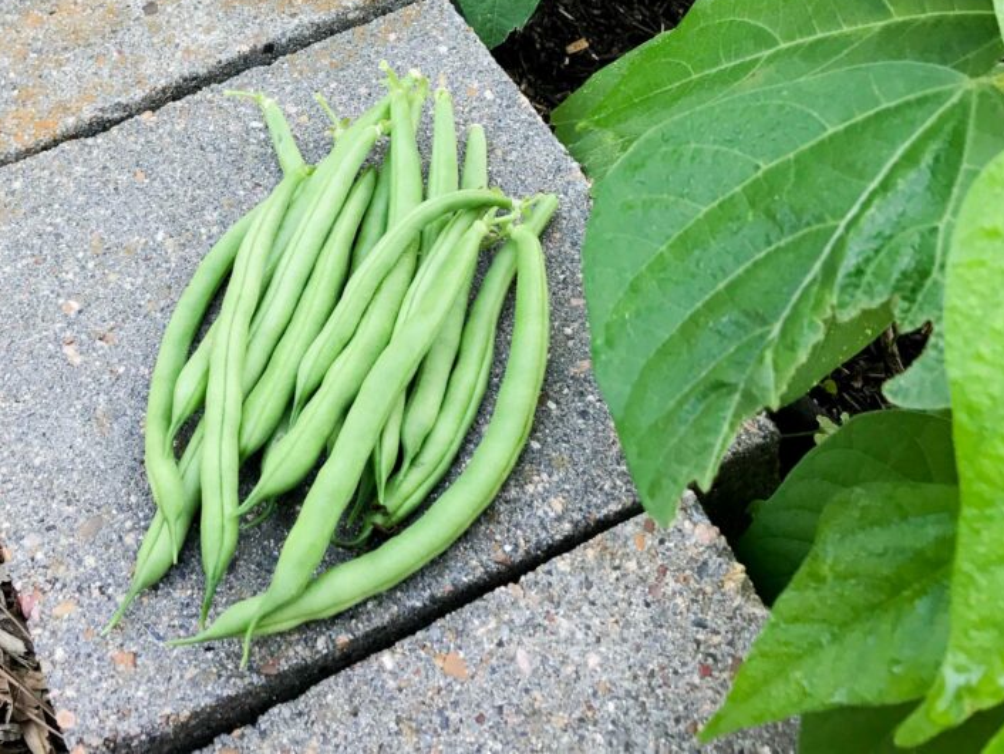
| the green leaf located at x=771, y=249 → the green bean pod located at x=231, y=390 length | 15.7 cm |
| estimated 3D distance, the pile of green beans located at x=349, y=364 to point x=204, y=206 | 9.1 cm |
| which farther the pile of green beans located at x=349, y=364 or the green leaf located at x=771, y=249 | the pile of green beans |
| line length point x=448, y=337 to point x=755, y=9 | 12.2 cm |
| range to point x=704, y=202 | 47.2 cm |
